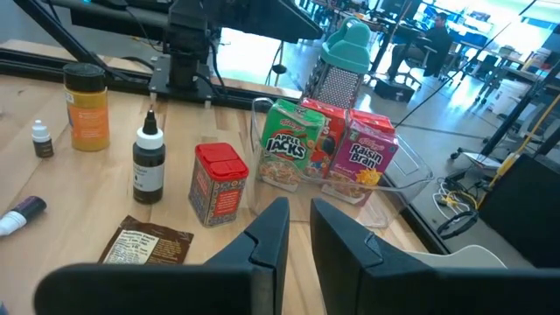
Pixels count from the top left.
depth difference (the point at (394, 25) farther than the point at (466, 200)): 70.6 inches.
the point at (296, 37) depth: 12.6 inches.
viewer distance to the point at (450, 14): 172.5 inches.
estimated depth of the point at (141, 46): 31.7 inches.
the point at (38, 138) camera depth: 13.8 inches.
